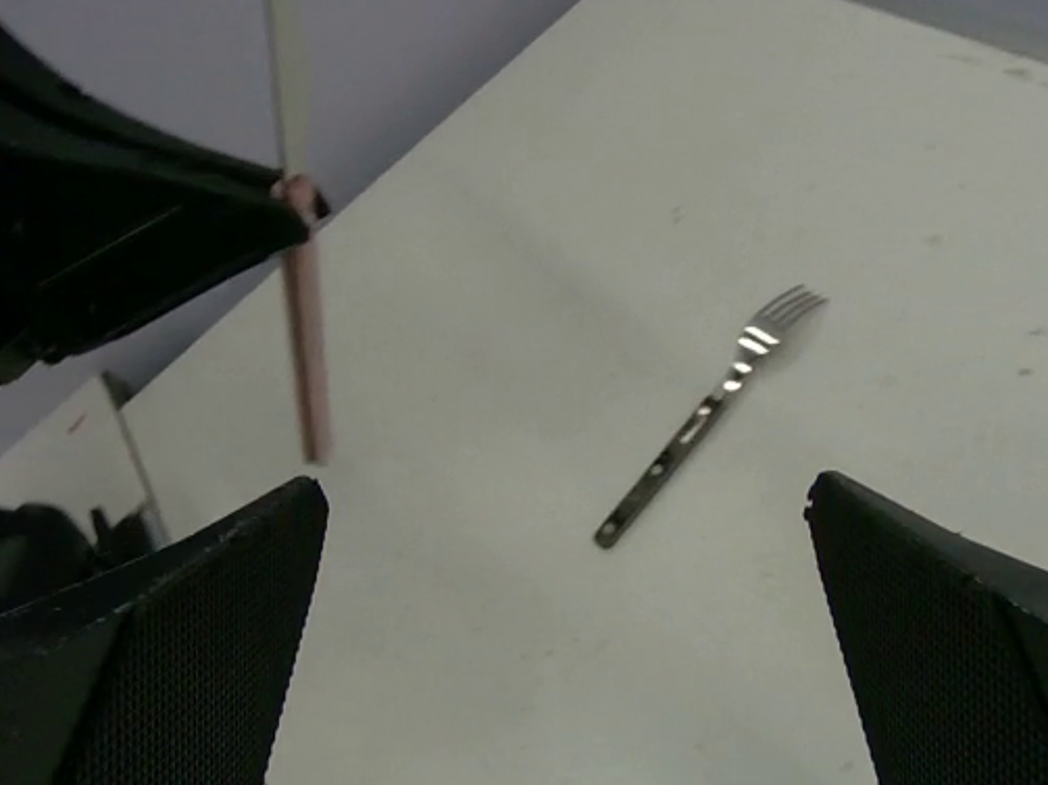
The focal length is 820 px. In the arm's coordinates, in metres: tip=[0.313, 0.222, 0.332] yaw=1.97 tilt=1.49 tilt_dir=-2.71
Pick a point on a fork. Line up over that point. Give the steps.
Fork: at (761, 340)
Going straight down, the gripper lands at: (830, 758)
Error right in the image ≈ 0.001 m
Error up in the image ≈ 0.238 m
Image right, in the arm's axes = (cos(yaw), sin(yaw)) = (cos(1.97), sin(1.97)) = (-0.389, 0.921)
Image up, in the arm's axes = (-sin(yaw), cos(yaw)) = (-0.921, -0.389)
Move = error right × image right + error up × image up = 0.001 × (-0.389, 0.921) + 0.238 × (-0.921, -0.389) = (-0.220, -0.092) m
Target = tip + move = (0.313, 0.222) + (-0.220, -0.092) = (0.093, 0.130) m
Length of the move = √((-0.220)² + (-0.092)²) = 0.238 m
Lined up already (within 0.02 m)? 0.238 ≥ 0.02, so no
